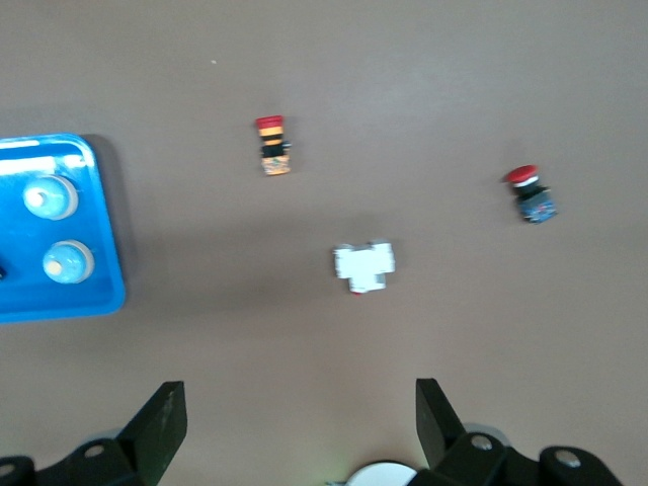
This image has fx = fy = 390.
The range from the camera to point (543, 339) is 61.6 cm.
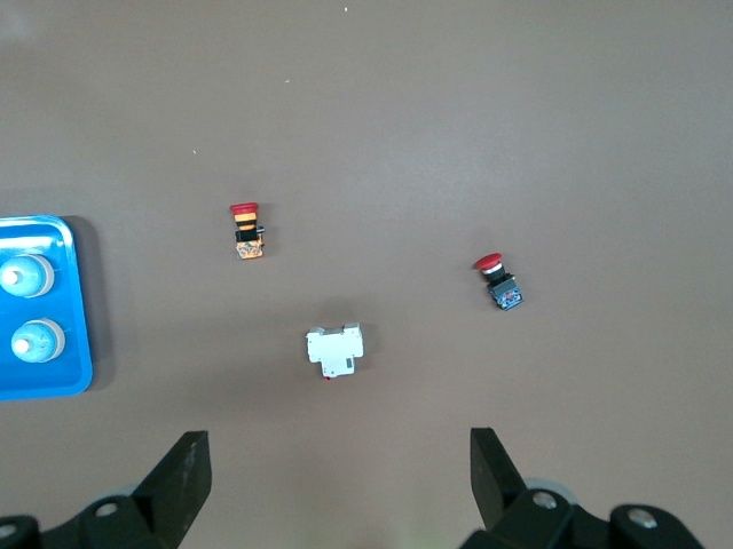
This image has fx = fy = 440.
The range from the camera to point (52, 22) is 61.8 cm.
